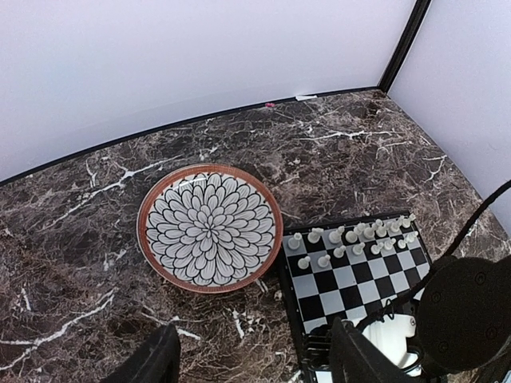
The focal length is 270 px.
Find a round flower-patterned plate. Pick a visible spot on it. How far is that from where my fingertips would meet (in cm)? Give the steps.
Where the fingertips would meet: at (255, 337), depth ≈ 9.2 cm
Round flower-patterned plate: at (210, 219), depth ≈ 40.7 cm
Forward = object depth − fingertip depth = 40.7 − 9.2 = 31.5 cm
Right of the fingertips ≈ -6.0 cm
Down from the fingertips ≈ -1.3 cm
Distance = √(forward² + right² + down²) = √(31.5² + (-6.0)² + (-1.3)²) = 32.1 cm
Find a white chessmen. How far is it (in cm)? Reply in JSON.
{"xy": [293, 242], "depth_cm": 38.5}
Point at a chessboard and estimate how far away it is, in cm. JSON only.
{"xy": [355, 285], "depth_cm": 36.4}
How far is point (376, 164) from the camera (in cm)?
54.3
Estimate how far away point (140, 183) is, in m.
0.44
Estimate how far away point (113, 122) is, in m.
0.48
